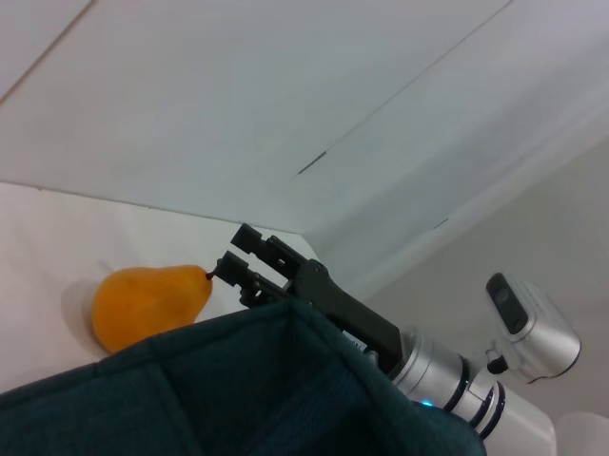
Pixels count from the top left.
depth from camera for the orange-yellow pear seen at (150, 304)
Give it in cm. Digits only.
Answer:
39.3
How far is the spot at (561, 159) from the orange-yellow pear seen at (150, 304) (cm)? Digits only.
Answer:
124.8
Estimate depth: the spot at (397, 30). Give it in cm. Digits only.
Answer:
52.2
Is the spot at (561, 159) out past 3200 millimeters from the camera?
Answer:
no
